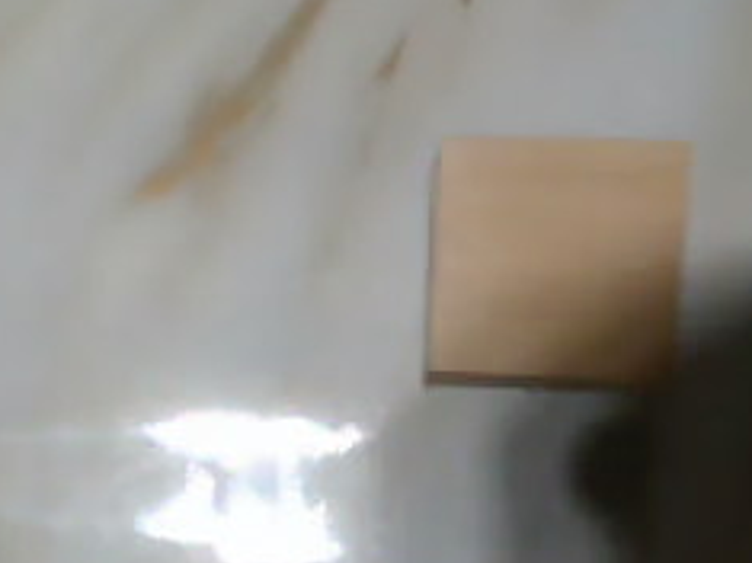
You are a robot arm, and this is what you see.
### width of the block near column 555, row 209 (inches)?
1.9 inches.

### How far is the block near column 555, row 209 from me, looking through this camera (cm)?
29.0 centimeters.

